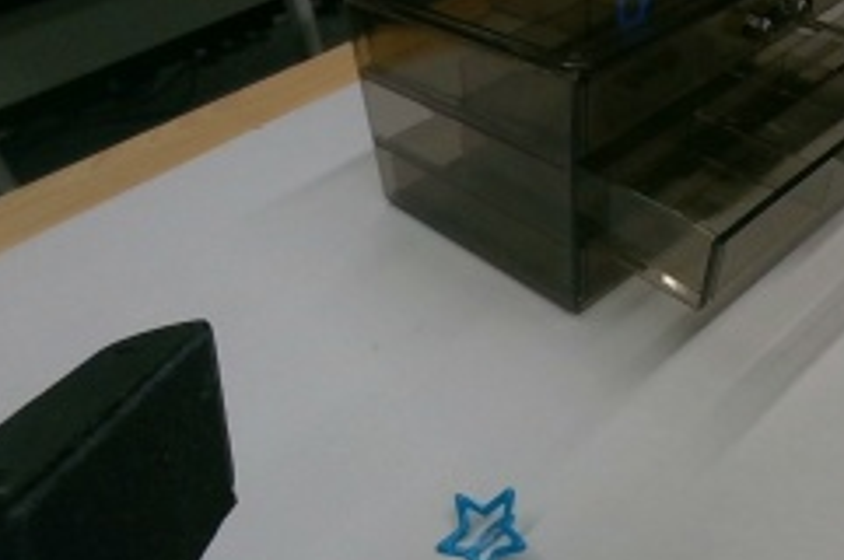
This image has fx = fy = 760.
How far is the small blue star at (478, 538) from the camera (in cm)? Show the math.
Physical size ≈ 2.9 cm
Edge pixels: (435, 547), (521, 530)
Size in the image = √((521 − 435)² + (547 − 530)²) = 88 px
Distance = focal length × physical size ÷ size in the image = 760 × 2.9 ÷ 88 = 25.0 cm
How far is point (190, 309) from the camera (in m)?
0.349
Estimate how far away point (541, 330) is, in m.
0.320
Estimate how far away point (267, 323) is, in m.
0.338
